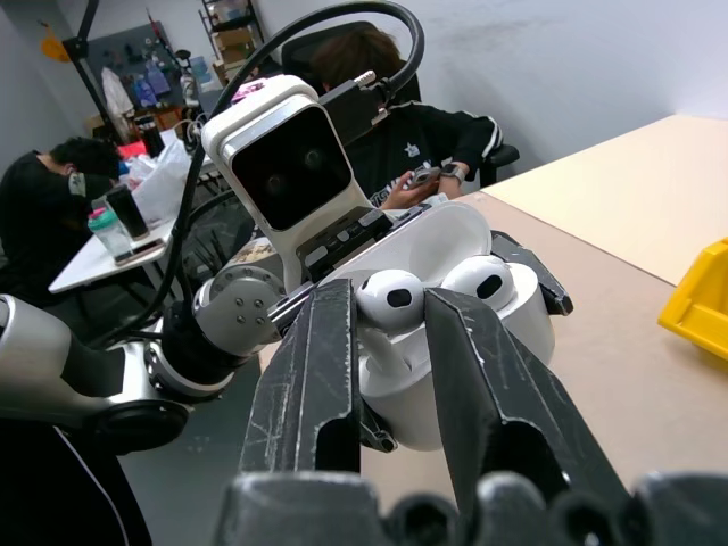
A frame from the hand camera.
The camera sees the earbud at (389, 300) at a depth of 10 cm.
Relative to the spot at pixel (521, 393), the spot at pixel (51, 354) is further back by 19 cm.
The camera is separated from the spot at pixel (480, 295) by 13 cm.
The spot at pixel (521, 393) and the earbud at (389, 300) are 4 cm apart.
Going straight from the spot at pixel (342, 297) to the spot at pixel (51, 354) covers 25 cm.
